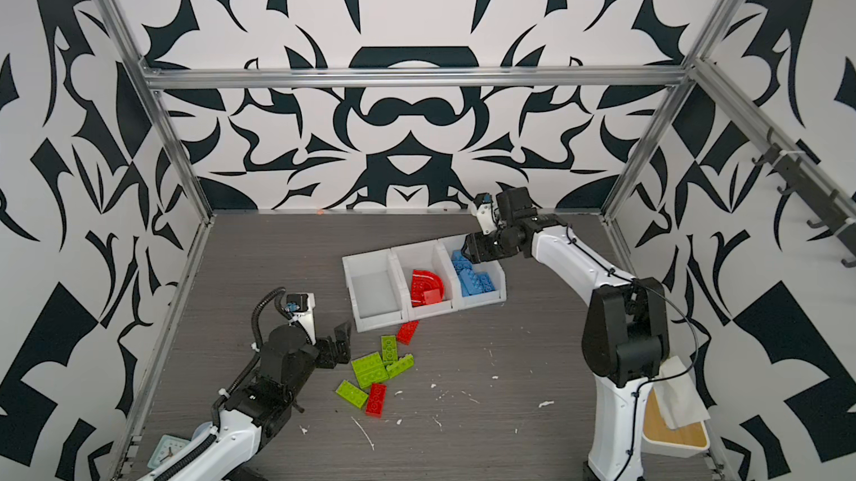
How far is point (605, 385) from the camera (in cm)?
60.2
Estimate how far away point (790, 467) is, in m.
0.73
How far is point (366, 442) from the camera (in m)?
0.84
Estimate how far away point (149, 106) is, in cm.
99.1
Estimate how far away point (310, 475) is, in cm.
80.6
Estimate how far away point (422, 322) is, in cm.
100.4
